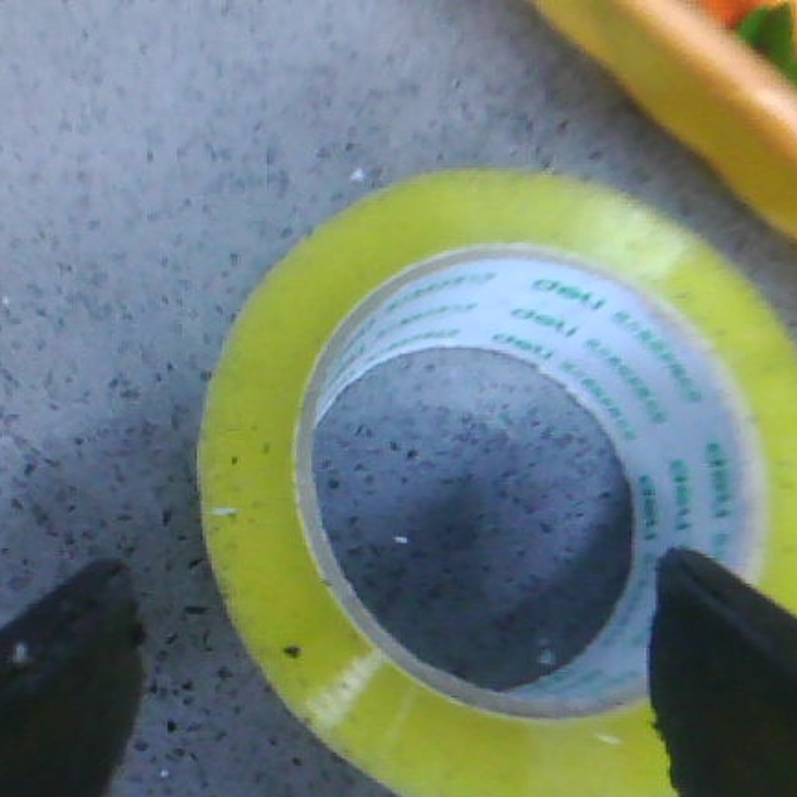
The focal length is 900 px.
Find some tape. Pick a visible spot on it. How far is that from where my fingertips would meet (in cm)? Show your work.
Where the fingertips would meet: pixel (390, 662), depth ≈ 11.6 cm
Tape: pixel (549, 271), depth ≈ 16.3 cm
Forward = object depth - fingertip depth = 16.3 - 11.6 = 4.7 cm
Right of the fingertips ≈ 2.8 cm
Down from the fingertips ≈ -5.7 cm
Distance = sqrt(forward^2 + right^2 + down^2) = sqrt(4.7^2 + 2.8^2 + (-5.7)^2) = 7.9 cm
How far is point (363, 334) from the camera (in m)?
0.160
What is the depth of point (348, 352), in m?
0.162
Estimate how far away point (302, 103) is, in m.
0.212
